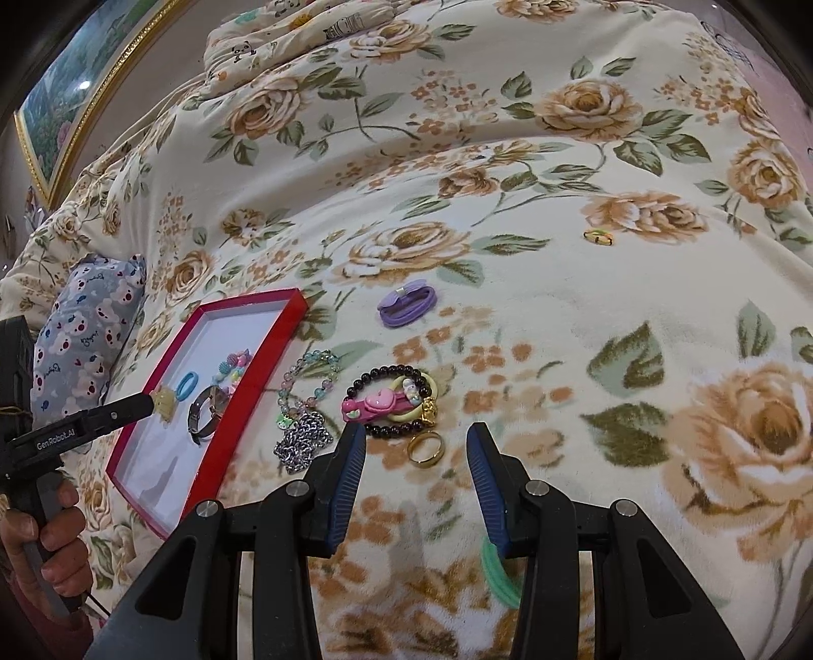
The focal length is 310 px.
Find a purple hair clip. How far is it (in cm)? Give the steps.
Location: (410, 301)
Opposite edges: (381, 318), (433, 289)
Apparent size = √((433 - 381)² + (318 - 289)²) = 60 px
Real size ≈ 5.0 cm
Distance = focal length · real size / apparent size = 310 · 5.0 / 60 = 25.8 cm
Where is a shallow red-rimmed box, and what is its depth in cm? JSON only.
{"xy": [156, 455], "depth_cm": 25.6}
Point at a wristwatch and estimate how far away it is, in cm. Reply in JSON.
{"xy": [216, 395], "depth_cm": 25.7}
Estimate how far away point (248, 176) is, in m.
0.481
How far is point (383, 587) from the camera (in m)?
0.122
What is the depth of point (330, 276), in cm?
35.4
